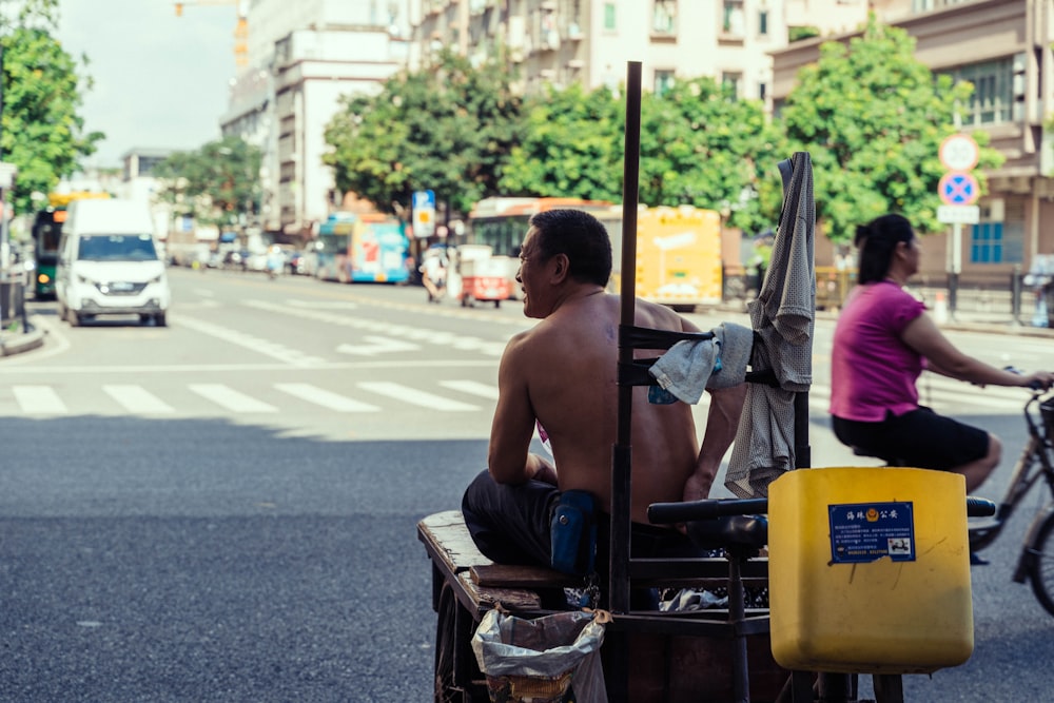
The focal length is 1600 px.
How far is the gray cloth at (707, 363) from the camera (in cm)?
356.2
